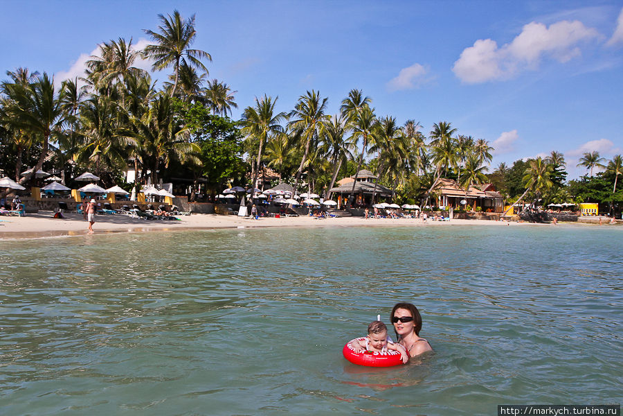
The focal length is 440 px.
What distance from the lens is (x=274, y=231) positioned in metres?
25.7

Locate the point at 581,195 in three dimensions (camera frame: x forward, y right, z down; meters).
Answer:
(68.06, 42.11, -1.89)

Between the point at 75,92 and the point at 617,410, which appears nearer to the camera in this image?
the point at 617,410

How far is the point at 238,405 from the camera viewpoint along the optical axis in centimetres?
405

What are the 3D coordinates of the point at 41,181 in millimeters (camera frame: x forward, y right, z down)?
(38094, -23571, -2330)

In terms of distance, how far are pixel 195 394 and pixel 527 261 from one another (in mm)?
14258

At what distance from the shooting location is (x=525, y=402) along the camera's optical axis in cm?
426

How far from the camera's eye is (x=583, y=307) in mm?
8484

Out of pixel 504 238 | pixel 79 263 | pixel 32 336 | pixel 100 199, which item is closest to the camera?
pixel 32 336

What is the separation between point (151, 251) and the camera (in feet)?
47.6

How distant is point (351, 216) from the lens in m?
44.9

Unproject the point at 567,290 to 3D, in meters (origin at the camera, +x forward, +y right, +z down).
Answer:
(10.21, 5.99, 1.94)

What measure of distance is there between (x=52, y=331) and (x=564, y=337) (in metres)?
7.33

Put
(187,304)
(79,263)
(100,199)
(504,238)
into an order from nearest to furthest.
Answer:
(187,304), (79,263), (504,238), (100,199)

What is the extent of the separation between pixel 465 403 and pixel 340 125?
4034 centimetres

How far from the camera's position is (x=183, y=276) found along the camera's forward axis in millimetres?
10297

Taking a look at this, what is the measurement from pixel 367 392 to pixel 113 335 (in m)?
3.62

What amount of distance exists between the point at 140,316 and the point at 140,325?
504mm

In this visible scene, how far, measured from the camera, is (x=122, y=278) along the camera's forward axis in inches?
388

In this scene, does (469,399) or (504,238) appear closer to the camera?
(469,399)

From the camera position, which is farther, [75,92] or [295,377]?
[75,92]

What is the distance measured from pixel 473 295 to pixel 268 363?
572 cm

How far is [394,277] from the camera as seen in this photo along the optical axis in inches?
437
